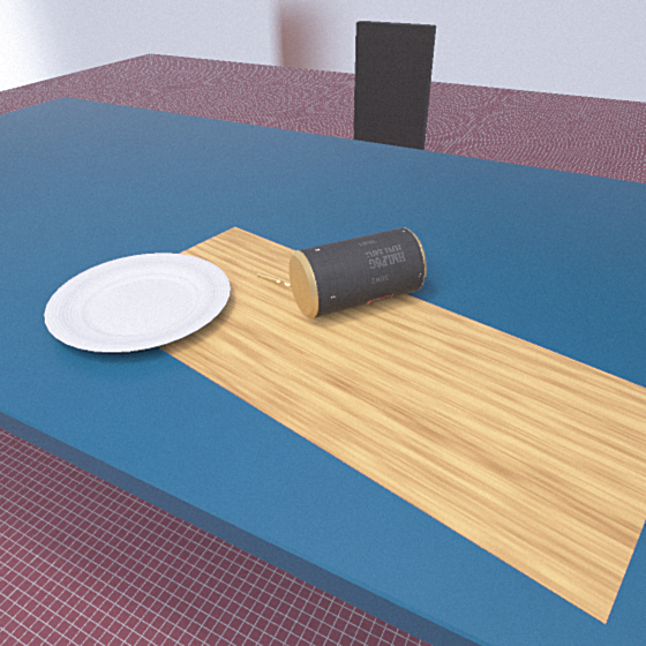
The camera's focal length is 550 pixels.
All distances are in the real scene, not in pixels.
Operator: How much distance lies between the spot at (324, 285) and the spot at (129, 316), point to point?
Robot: About 8 inches
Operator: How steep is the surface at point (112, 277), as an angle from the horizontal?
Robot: About 18°
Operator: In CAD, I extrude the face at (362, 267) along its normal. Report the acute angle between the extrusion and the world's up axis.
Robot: About 51°
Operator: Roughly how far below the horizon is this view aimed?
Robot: About 36°
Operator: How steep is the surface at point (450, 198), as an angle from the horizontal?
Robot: About 0°
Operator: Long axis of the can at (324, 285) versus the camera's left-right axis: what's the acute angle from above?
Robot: About 24°
